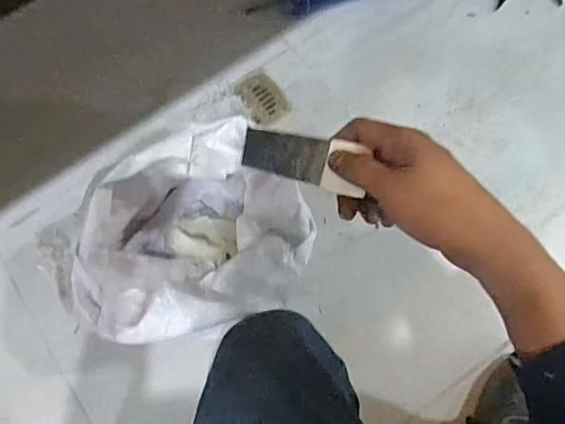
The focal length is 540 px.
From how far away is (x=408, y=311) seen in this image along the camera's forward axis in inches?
32.13

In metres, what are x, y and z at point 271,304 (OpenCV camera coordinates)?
(-0.014, 0.113, 0.662)

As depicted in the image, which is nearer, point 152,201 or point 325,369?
point 325,369

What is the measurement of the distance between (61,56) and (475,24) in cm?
70.0

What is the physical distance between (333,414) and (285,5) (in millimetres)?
709

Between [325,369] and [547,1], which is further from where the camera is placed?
[547,1]

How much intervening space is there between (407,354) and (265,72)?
0.524 metres

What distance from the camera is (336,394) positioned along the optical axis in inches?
21.43

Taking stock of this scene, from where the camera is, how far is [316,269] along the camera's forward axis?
0.835m

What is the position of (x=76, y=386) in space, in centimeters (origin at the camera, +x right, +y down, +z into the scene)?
(-31.0, 26.4, 81.4)

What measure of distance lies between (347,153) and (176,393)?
1.833 feet

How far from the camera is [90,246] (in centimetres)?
57.5

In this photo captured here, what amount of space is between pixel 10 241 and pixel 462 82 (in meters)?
0.779

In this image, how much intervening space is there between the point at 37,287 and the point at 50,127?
271 millimetres

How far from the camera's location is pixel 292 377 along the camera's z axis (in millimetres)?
557

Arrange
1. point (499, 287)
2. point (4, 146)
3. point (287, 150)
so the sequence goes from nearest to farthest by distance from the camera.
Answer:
point (499, 287), point (287, 150), point (4, 146)

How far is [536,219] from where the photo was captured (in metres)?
0.834

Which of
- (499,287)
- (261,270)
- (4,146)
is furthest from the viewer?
(4,146)

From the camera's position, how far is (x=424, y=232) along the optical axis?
13.72 inches

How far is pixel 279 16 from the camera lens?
0.960 metres

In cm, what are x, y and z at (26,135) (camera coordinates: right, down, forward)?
(-42.3, -12.7, 89.3)

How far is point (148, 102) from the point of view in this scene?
0.980 m

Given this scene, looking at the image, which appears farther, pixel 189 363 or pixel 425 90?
pixel 425 90
